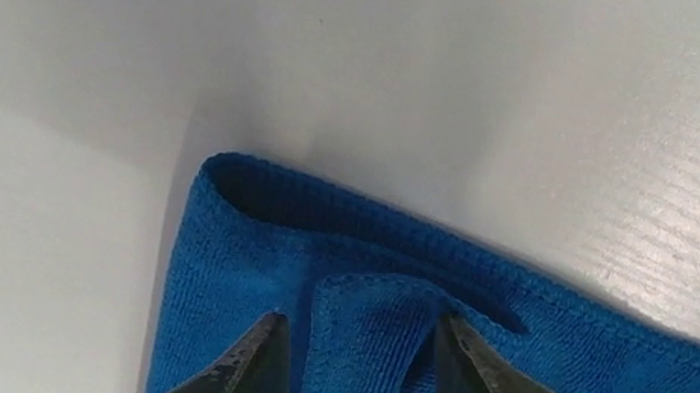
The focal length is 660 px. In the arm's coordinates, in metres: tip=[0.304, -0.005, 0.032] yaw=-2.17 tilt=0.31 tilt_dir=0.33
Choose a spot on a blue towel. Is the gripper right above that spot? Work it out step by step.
Blue towel: at (327, 226)
Where the gripper would land: (373, 288)
Error right in the image ≈ -0.013 m
Error up in the image ≈ 0.010 m
Image right, in the arm's axes = (cos(yaw), sin(yaw)) = (cos(-2.17), sin(-2.17)) = (-0.564, -0.826)
Image up, in the arm's axes = (-sin(yaw), cos(yaw)) = (0.826, -0.564)
Move = error right * image right + error up * image up = -0.013 * (-0.564, -0.826) + 0.010 * (0.826, -0.564) = (0.016, 0.005) m
Target = tip + move = (0.304, -0.005) + (0.016, 0.005) = (0.320, 0.000) m
Distance to move = sqrt(0.016^2 + 0.005^2) = 0.017 m
Lined up (within 0.02 m)? 0.017 < 0.02, so yes
